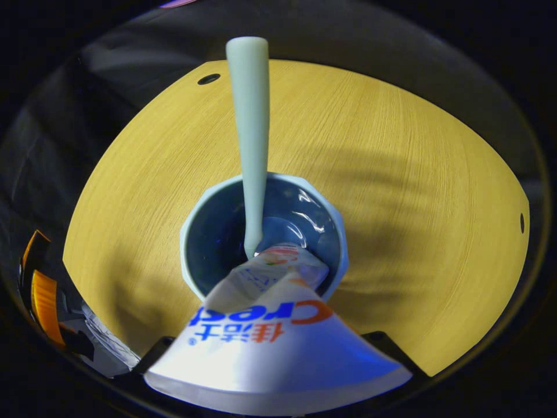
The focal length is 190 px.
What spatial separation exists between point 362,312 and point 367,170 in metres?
0.187

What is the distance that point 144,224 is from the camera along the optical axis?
223 millimetres

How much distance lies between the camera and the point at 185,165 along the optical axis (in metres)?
0.243

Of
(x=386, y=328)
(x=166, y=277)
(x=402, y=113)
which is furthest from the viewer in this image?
(x=402, y=113)

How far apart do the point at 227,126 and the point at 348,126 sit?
18.3 centimetres

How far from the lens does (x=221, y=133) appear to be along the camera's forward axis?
0.832 ft

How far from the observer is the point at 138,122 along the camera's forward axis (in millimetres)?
312

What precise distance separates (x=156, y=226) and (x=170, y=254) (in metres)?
0.052

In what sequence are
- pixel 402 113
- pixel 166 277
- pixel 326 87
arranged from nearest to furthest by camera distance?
pixel 166 277, pixel 402 113, pixel 326 87

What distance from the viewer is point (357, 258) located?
0.587ft

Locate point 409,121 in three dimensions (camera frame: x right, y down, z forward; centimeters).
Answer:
(22.6, -17.2, 22.5)

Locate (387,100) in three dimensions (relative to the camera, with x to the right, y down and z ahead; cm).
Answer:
(20.4, -22.8, 24.3)

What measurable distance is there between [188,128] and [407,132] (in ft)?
1.197

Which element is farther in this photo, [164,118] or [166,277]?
[164,118]

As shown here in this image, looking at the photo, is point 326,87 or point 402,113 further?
point 326,87

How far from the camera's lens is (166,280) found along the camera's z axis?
0.195 m

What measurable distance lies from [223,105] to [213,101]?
39mm

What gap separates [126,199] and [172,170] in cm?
11.4

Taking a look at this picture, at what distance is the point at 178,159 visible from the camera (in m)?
0.249

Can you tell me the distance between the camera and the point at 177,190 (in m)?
0.231

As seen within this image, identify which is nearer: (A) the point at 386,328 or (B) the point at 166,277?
(A) the point at 386,328

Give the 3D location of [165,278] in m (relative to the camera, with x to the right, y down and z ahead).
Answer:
(-0.148, 0.104, 0.195)

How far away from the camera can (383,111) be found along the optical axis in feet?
0.773
